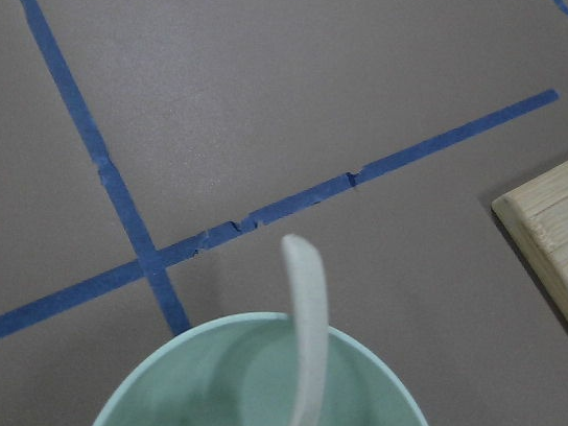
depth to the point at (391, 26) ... 0.345 m
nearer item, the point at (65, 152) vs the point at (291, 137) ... the point at (65, 152)
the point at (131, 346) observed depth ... 0.223 m
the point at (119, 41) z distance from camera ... 0.282 m
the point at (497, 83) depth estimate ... 0.351 m
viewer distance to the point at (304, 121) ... 0.295 m
